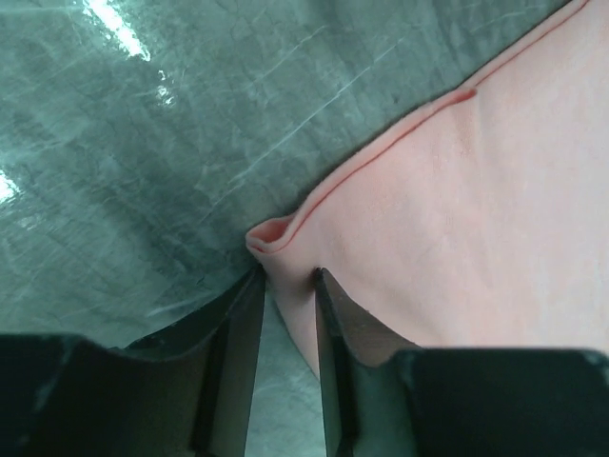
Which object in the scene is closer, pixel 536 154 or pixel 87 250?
pixel 87 250

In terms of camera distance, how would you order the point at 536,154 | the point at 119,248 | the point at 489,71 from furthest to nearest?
the point at 536,154 → the point at 489,71 → the point at 119,248

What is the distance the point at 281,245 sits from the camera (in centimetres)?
14.7

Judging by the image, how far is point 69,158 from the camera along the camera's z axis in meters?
0.11

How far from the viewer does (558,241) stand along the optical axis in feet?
0.81

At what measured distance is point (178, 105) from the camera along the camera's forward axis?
12.0cm

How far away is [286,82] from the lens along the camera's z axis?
13.3cm

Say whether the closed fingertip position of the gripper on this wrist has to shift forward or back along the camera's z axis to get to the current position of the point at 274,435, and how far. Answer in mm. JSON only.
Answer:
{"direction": "forward", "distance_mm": 35}

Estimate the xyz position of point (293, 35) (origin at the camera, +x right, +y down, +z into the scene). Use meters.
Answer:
(-0.003, -0.068, 0.129)

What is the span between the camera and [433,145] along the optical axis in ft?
0.55

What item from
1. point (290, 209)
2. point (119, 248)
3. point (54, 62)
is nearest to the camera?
point (54, 62)

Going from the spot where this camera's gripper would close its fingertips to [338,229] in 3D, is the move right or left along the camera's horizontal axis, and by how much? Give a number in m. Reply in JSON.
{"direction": "right", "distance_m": 0.021}

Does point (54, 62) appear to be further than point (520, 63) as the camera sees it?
No

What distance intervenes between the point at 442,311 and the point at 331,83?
0.475 ft

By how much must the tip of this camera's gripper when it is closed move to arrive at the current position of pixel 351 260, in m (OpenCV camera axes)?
(0.028, -0.004, 0.024)

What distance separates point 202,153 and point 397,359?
0.361 feet

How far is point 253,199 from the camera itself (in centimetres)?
14.1

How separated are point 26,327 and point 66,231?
3.5cm

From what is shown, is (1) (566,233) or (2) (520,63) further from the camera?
(1) (566,233)

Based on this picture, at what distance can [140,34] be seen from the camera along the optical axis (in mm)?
109

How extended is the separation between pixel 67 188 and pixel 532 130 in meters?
0.22

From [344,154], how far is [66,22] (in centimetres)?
10.1

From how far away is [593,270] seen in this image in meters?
0.28

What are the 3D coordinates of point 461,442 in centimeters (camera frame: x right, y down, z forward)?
(1.2, 1.7, 2.9)

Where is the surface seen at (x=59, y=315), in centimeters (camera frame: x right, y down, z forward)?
(-8.1, 2.8, 12.3)

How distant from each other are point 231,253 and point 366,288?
0.07m

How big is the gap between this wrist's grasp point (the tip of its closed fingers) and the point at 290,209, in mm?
26
